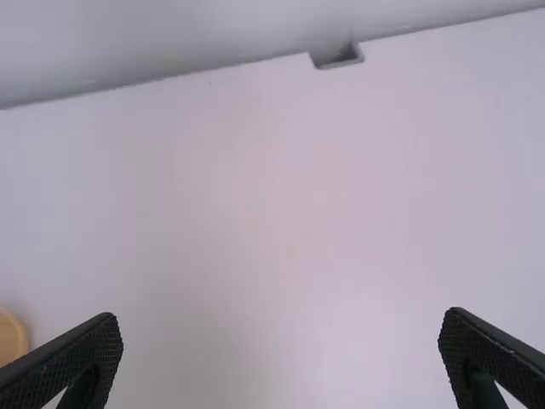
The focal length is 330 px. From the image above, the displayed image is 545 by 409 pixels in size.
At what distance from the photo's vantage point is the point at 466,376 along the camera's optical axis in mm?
83

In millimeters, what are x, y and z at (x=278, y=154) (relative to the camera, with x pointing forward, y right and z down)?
(345, -2, -55)

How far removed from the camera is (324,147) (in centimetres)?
35.3

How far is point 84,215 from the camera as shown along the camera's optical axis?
304 millimetres

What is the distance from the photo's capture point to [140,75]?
38.4 cm

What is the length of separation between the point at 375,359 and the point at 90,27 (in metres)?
0.40

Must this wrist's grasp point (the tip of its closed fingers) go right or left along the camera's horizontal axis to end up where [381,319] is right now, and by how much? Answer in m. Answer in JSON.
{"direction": "right", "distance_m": 0.089}

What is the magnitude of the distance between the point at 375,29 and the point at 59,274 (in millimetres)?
452

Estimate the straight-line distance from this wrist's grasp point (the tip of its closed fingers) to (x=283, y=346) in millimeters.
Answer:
202

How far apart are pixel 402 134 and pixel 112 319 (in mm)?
351

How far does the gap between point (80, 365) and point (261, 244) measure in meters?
0.23

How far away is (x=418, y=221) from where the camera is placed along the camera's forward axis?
331 millimetres

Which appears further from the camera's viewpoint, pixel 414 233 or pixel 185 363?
pixel 414 233

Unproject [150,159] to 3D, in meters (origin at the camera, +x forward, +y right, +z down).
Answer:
(0.330, -0.129, -0.048)

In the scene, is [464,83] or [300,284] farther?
[464,83]

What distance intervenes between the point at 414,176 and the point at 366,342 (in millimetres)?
175

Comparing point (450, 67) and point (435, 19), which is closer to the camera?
point (450, 67)

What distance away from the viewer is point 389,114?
37.7 cm

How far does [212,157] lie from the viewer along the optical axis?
1.108ft

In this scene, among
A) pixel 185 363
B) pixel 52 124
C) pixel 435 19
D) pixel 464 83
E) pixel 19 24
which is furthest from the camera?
pixel 435 19

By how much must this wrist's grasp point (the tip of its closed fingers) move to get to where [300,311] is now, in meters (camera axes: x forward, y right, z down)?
(0.196, 0.017, 0.056)

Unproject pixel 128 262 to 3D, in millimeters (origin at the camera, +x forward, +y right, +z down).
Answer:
(292, -134, 48)

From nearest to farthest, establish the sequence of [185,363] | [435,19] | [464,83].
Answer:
[185,363]
[464,83]
[435,19]

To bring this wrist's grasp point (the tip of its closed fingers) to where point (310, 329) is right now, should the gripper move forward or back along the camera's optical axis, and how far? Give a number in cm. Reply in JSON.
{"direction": "forward", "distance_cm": 19.1}

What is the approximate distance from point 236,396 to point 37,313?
176 mm

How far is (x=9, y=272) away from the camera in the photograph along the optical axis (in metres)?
0.28

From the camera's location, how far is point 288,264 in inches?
11.99
